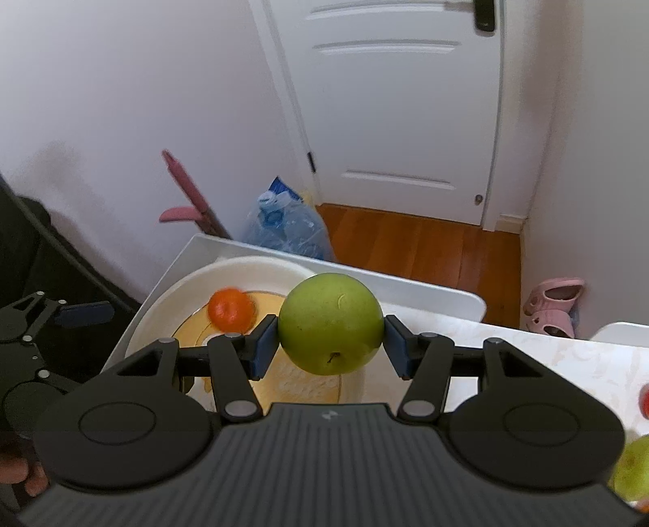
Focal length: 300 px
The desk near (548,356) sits 17.6 cm from the camera.
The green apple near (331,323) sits 11.8 cm from the camera.
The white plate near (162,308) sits 23.9 cm from the camera.
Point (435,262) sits 116.0 cm from the camera.
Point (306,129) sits 117.7 cm from the camera.
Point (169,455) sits 3.9 cm from the camera.
